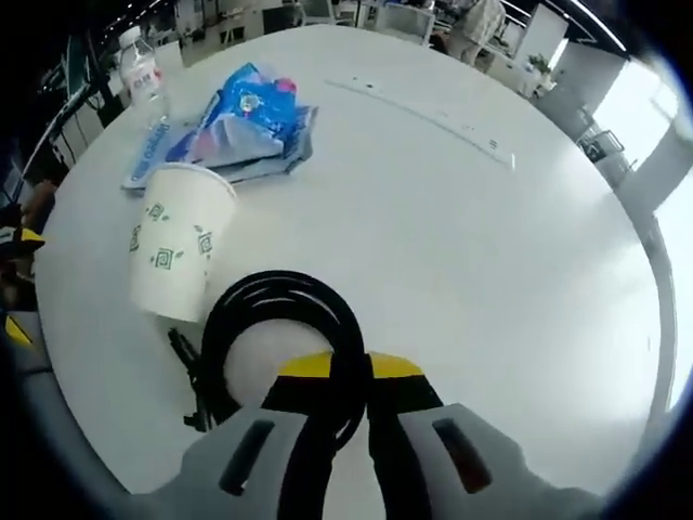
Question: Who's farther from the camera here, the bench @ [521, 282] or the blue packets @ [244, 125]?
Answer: The bench is the farther one.

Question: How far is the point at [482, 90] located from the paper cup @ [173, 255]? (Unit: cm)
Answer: About 65 centimetres, straight-line.

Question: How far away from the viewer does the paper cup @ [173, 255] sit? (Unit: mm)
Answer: I'd estimate 92 millimetres.

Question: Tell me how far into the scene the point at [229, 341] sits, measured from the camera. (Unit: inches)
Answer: Somewhere near 5 inches.

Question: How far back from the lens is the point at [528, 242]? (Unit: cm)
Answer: The point at [528, 242] sits about 19 centimetres away.

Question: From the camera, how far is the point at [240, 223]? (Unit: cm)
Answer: Estimated at 16 centimetres.

